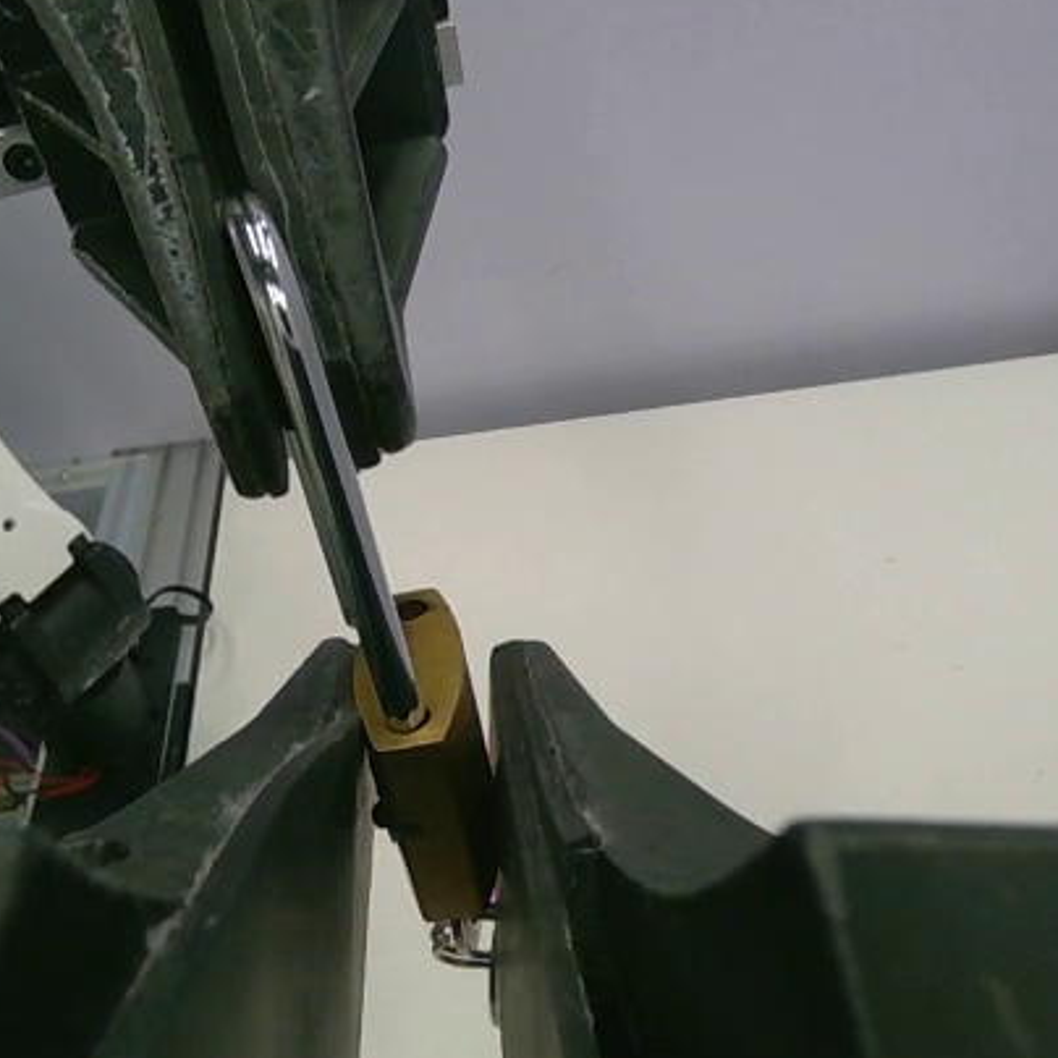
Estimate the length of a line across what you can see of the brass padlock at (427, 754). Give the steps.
Physical size ≈ 4.0 cm
Edges: (400, 596), (456, 919)
Size in pixels = √((456 − 400)² + (919 − 596)²) = 328 px
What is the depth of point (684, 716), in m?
0.592
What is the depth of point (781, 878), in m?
0.033
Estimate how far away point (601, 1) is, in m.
0.634
